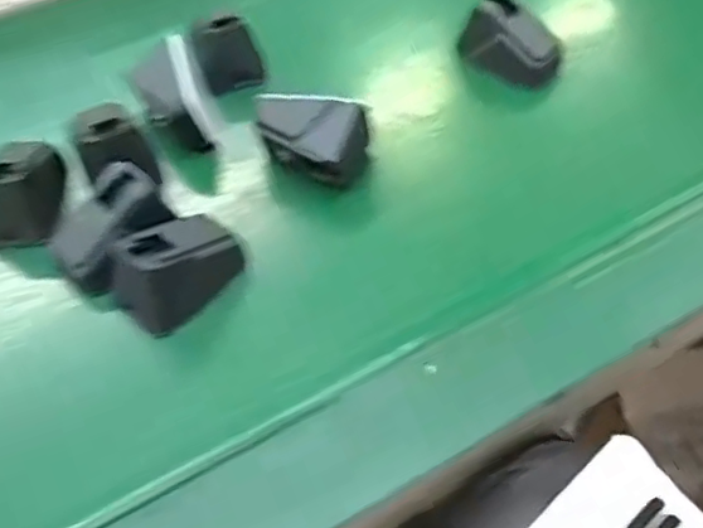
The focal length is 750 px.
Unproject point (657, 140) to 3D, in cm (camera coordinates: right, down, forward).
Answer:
(48.7, -19.7, 119.8)

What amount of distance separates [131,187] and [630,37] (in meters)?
0.981

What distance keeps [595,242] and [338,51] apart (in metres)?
0.538

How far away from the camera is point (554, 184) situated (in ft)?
4.244

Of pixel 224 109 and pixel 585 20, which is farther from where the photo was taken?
pixel 585 20

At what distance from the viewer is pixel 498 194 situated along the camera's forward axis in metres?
1.331

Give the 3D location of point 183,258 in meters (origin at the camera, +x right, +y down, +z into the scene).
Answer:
(-0.086, -0.003, 0.387)

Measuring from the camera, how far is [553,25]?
1226mm

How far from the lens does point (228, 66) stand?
50.6 centimetres

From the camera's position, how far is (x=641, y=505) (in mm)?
312

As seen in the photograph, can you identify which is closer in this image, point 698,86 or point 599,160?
point 698,86

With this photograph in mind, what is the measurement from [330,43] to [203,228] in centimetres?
93.9

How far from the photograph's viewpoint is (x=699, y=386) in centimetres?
113.4

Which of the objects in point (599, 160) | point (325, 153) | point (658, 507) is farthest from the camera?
point (599, 160)

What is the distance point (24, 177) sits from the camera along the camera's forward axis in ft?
1.378

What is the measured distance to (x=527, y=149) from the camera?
1.296 metres

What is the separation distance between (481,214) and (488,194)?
3.7 centimetres

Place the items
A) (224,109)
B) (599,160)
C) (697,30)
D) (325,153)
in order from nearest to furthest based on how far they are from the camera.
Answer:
(325,153)
(224,109)
(697,30)
(599,160)

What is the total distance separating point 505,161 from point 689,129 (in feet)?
0.983

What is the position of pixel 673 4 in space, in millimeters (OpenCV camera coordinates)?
(469, -378, 1095)

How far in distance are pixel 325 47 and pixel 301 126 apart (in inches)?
35.23

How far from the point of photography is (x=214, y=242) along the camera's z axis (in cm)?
40.9

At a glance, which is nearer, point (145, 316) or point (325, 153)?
point (145, 316)
